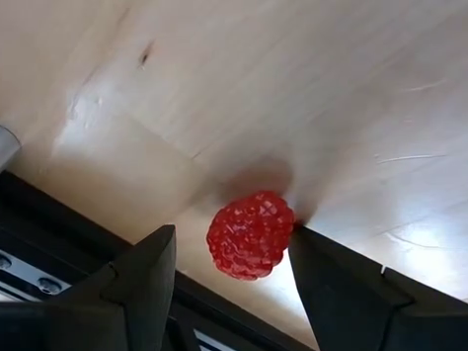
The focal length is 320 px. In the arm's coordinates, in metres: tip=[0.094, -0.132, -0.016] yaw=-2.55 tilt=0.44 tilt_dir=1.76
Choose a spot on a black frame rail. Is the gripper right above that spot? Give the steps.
Black frame rail: at (65, 219)
Going straight down, the gripper lands at: (225, 237)
Gap right in the picture ≈ -0.059 m
Gap up in the picture ≈ -0.001 m
Picture right, in the arm's axes = (cos(yaw), sin(yaw)) = (cos(-2.55), sin(-2.55)) = (-0.830, -0.558)
Picture up, in the arm's axes = (-sin(yaw), cos(yaw)) = (0.558, -0.830)
Move = gap right * picture right + gap up * picture up = -0.059 * (-0.830, -0.558) + (-0.001) * (0.558, -0.830) = (0.048, 0.034) m
New position = tip + move = (0.094, -0.132) + (0.048, 0.034) = (0.142, -0.098) m
Length of the move = sqrt(0.048^2 + 0.034^2) = 0.059 m
Lined up (within 0.02 m)? 0.059 >= 0.02, so no
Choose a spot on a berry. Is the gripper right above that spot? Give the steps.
Berry: at (286, 229)
Going straight down, the gripper lands at: (225, 237)
Gap right in the picture ≈ 0.018 m
Gap up in the picture ≈ 0.014 m
Picture right, in the arm's axes = (cos(yaw), sin(yaw)) = (cos(-2.55), sin(-2.55)) = (-0.830, -0.558)
Picture up, in the arm's axes = (-sin(yaw), cos(yaw)) = (0.558, -0.830)
Move = gap right * picture right + gap up * picture up = 0.018 * (-0.830, -0.558) + 0.014 * (0.558, -0.830) = (-0.007, -0.022) m
New position = tip + move = (0.094, -0.132) + (-0.007, -0.022) = (0.087, -0.154) m
Length of the move = sqrt((-0.007)^2 + (-0.022)^2) = 0.023 m
Lined up (within 0.02 m)? 0.023 >= 0.02, so no
